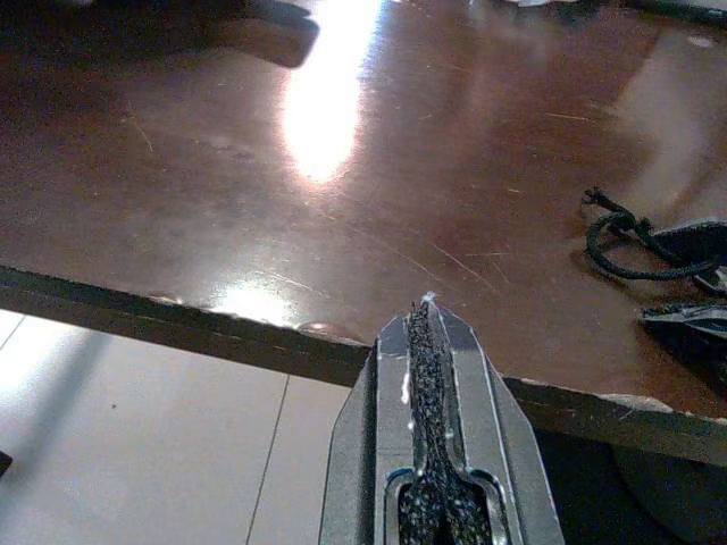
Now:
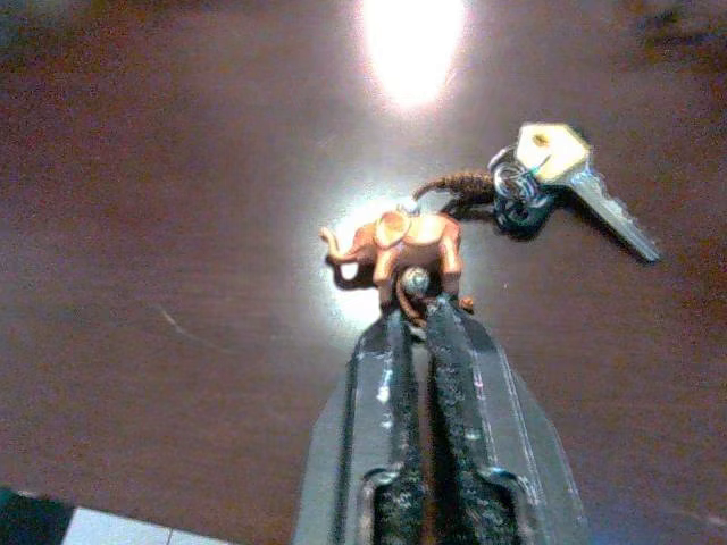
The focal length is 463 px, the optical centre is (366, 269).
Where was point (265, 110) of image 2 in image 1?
out of view
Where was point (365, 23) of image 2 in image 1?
out of view
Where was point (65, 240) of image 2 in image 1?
out of view
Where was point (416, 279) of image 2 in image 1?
out of view
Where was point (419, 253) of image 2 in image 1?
out of view
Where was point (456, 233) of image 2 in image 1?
out of view
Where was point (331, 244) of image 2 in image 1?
out of view
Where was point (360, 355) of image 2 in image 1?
on the gripper
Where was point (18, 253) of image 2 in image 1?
out of view
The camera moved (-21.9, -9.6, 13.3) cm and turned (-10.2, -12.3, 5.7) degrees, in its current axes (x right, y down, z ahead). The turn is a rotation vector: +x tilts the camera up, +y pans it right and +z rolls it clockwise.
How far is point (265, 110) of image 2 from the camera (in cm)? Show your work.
In image 1: out of view, so can't triangulate
Depth ≈ 17.3 cm
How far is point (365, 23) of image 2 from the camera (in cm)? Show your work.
In image 1: out of view, so can't triangulate
Depth ≈ 19.3 cm
